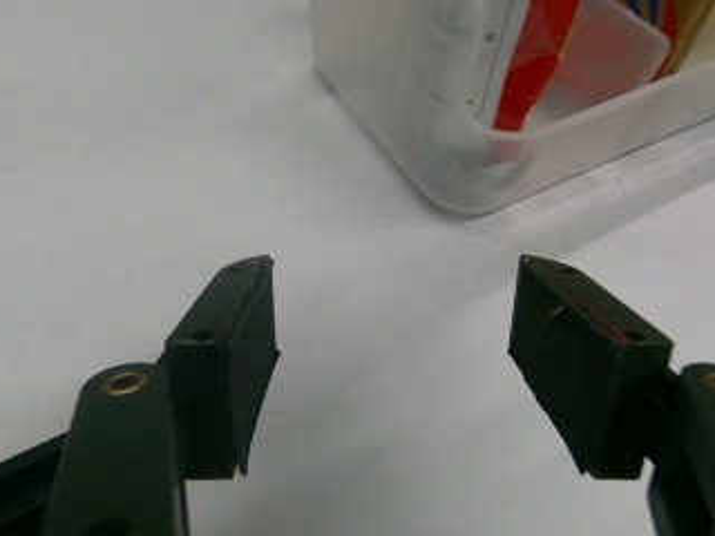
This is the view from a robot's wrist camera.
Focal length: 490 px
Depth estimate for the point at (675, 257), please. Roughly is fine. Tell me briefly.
I'd say 0.20 m.

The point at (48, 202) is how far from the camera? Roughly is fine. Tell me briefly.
Estimated at 0.18 m.

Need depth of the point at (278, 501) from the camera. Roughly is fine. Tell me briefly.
Approximately 0.13 m.

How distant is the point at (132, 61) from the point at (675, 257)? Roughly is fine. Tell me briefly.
Close to 0.27 m.

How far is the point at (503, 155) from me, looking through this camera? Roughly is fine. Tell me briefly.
It's 0.17 m away.

